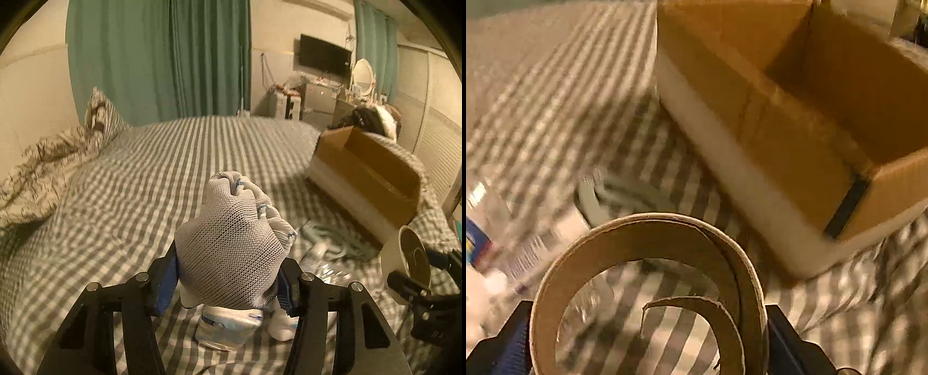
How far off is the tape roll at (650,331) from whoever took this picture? about 170 mm
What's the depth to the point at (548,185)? about 252 mm
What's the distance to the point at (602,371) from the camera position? about 151 mm
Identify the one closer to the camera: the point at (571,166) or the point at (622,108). the point at (571,166)
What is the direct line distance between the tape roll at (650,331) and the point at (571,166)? about 157 mm
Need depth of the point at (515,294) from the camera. about 179 mm
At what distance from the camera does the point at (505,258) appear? about 197 mm
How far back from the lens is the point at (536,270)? about 185 mm
